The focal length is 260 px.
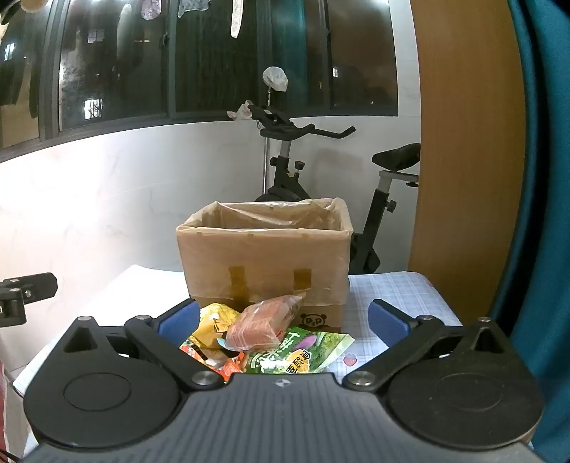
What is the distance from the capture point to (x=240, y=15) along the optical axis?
68.0cm

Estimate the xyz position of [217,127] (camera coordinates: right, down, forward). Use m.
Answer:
(-0.382, -0.649, 1.470)

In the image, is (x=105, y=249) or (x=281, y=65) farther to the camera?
(x=281, y=65)

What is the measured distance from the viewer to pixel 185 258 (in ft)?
1.528

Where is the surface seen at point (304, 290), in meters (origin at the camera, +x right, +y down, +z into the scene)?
(0.038, 0.091, 0.447)

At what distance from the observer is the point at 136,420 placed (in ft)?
0.122

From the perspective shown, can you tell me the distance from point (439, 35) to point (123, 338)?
0.856 meters

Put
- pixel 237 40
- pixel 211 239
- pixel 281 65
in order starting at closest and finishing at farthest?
pixel 211 239
pixel 237 40
pixel 281 65

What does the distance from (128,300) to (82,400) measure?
70.7 cm

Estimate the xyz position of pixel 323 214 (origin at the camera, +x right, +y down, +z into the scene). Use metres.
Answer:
(0.091, -0.048, 0.578)

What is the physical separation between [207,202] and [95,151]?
717 mm

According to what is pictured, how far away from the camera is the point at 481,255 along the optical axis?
59.6 centimetres

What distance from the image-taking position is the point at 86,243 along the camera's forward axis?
3.330 ft

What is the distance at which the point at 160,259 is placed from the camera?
1.340 m

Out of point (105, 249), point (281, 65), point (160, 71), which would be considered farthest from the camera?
point (281, 65)

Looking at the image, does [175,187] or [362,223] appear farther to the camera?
[362,223]

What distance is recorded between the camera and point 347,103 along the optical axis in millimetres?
1441

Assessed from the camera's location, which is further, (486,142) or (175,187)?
(175,187)

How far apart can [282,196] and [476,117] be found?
1064mm

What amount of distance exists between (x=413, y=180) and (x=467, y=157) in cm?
43.7

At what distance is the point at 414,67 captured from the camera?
1.015m

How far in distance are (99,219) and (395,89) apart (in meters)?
1.633

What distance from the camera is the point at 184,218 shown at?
1415 mm
